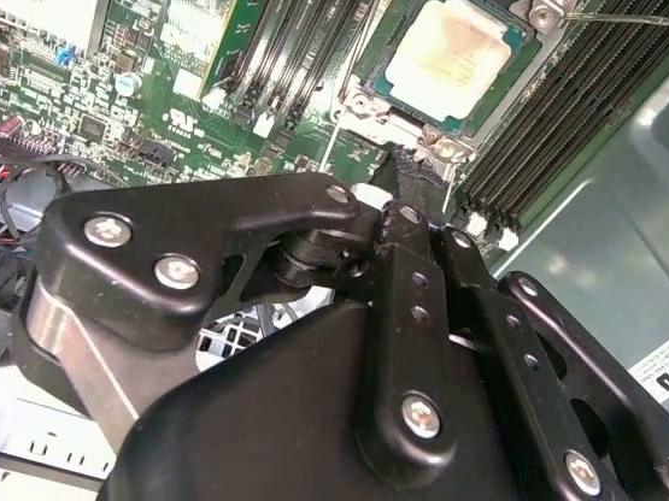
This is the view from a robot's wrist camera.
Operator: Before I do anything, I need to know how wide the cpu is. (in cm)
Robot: 4.4cm
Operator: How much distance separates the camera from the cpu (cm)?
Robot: 19.8cm
